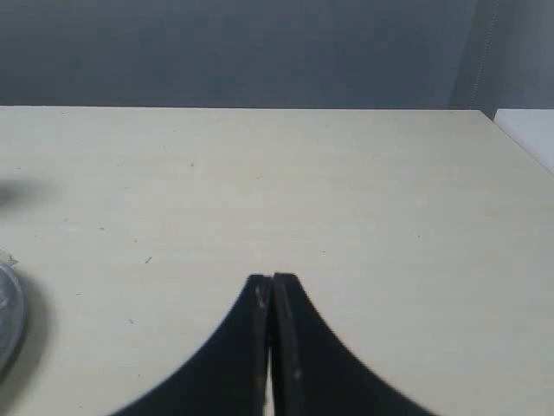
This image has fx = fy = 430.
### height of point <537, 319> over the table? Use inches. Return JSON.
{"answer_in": 0.0}

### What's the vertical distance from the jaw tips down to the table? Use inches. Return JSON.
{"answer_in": 6.9}

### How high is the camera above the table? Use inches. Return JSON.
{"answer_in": 10.6}

